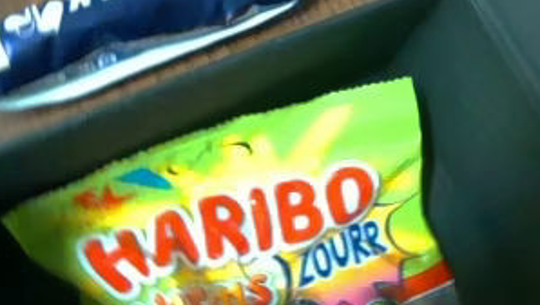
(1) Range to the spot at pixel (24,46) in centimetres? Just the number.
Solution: 21.3
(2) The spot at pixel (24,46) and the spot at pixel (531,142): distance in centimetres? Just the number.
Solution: 17.6
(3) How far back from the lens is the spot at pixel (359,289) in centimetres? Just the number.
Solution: 21.4
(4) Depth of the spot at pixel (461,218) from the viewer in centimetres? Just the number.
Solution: 23.0
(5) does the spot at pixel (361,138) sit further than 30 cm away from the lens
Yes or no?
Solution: no
